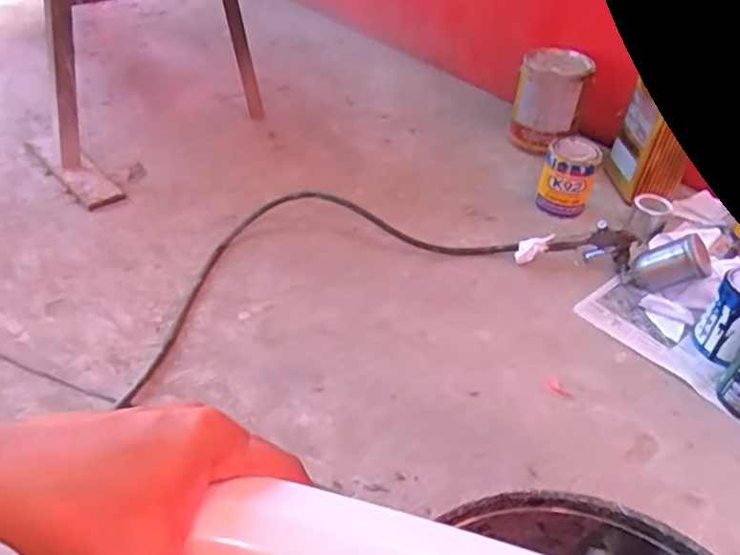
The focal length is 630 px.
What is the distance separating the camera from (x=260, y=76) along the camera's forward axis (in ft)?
5.57

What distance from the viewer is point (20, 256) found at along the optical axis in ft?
3.52

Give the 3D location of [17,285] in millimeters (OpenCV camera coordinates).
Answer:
(-578, 13, 1027)

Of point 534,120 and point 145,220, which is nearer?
point 145,220

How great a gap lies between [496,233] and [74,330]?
0.81 m

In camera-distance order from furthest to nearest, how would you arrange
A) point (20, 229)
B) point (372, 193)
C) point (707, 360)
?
point (372, 193) → point (20, 229) → point (707, 360)

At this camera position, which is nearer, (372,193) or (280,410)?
(280,410)

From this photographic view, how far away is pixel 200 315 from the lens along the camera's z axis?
1.03m

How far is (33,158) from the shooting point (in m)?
1.27

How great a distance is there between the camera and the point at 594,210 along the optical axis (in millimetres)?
1365

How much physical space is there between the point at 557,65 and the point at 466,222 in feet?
1.47

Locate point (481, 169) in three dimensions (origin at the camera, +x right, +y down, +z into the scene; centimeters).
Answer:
(24.9, -24.1, 140.5)

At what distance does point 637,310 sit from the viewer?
3.591 feet

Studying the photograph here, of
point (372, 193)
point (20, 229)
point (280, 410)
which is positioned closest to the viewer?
point (280, 410)

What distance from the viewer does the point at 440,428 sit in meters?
0.89

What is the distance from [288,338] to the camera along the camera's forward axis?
0.99 meters

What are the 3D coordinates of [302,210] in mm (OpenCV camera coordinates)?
(-130, -131, 1218)

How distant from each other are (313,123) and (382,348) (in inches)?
30.98

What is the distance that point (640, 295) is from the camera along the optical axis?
1.11 meters

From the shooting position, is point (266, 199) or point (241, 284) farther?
point (266, 199)

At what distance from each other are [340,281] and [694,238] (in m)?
0.61

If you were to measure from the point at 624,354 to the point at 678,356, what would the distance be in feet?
0.28

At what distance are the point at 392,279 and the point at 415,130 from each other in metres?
0.59
